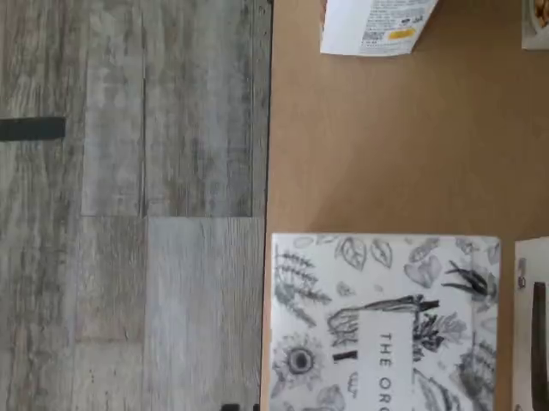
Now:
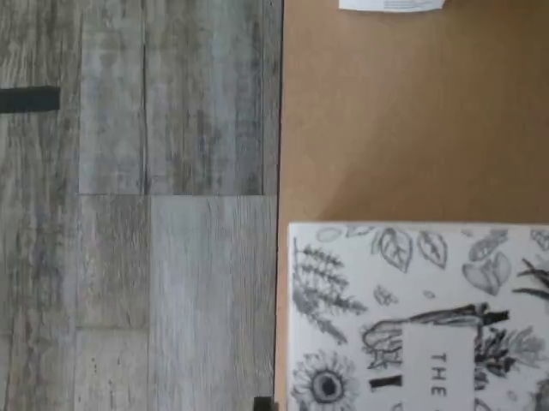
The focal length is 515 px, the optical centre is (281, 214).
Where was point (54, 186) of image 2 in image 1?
[58, 207]
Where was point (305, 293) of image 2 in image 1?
[284, 288]
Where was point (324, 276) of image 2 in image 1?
[299, 275]
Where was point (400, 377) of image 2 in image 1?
[356, 352]
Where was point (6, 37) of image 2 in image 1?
[17, 71]
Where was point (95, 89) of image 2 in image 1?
[98, 119]
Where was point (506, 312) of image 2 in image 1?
[437, 301]
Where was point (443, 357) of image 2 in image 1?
[389, 336]
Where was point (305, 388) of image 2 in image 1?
[283, 362]
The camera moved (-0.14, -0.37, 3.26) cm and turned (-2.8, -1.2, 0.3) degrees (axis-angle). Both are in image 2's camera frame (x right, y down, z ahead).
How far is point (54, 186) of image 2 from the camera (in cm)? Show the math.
Same point in image 1: (58, 207)
Lens distortion: small
Corrected for the turn = (58, 207) rotated by (2.8, 1.2, -0.3) degrees = (70, 183)
Shift in x = 70 − 54 = 16 px
Pixels from centre = 70 − 281 = -211 px
Depth = (focal length × move right − pixels from centre × move ahead) ÷ shift = (515 × (-0.14) − (-211) × 3.26) ÷ 16 = (-72.1 − (-687.86)) ÷ 16 = 615.76 ÷ 16 = 38.5 cm
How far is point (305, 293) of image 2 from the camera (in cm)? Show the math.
Same point in image 1: (284, 288)
Lens distortion: small
Corrected for the turn = (284, 288) rotated by (2.8, 1.2, -0.3) degrees = (295, 262)
Shift in y = 262 − 293 = -31 px
Pixels from centre = 262 − 214 = 48 px
Depth = (focal length × move down − pixels from centre × move ahead) ÷ shift = (515 × (-0.37) − 48 × 3.26) ÷ (-31) = (-190.55 − 156.48) ÷ (-31) = -347.03 ÷ (-31) = 11.2 cm
